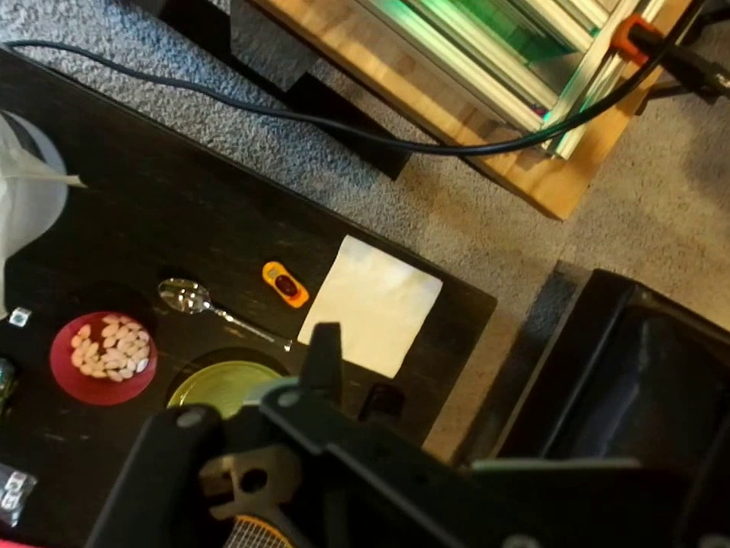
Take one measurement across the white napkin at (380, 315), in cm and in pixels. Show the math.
Actual size ≈ 16.1 cm
Edge pixels: (321, 287), (417, 333)
Apparent size = sqrt((417 - 321)^2 + (333 - 287)^2) = 106 px
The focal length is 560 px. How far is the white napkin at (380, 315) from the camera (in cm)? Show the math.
Depth = focal length * actual size / apparent size = 560 * 16.1 / 106 = 85.1 cm
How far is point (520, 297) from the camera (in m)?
1.347
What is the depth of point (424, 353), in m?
0.846
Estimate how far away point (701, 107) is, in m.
1.355
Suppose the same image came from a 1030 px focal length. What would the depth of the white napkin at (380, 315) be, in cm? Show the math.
Depth = focal length * actual size / apparent size = 1030 * 16.1 / 106 = 156.4 cm
